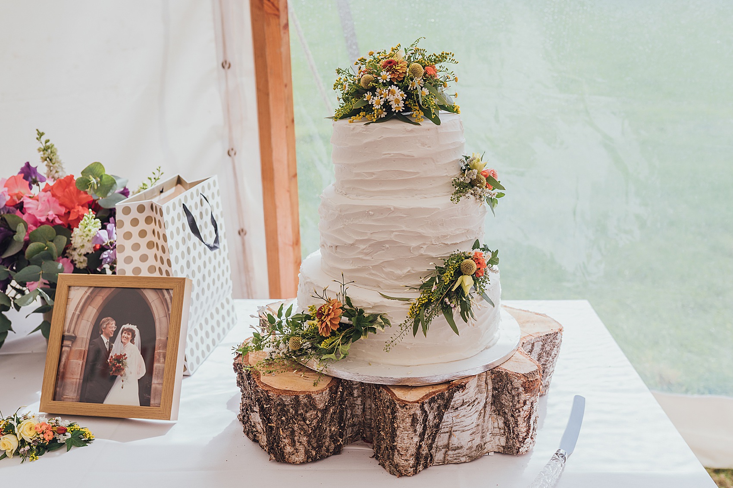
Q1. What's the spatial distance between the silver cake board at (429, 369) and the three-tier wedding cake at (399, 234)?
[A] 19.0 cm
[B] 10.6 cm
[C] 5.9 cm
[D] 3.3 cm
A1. A

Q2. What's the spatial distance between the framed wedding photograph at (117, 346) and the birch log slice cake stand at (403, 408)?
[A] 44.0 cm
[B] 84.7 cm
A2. A

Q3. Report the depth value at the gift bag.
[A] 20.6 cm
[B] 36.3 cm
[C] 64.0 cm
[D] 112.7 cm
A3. D

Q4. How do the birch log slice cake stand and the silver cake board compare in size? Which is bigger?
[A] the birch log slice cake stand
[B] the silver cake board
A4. A

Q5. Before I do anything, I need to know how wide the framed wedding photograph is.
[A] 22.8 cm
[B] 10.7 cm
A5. A

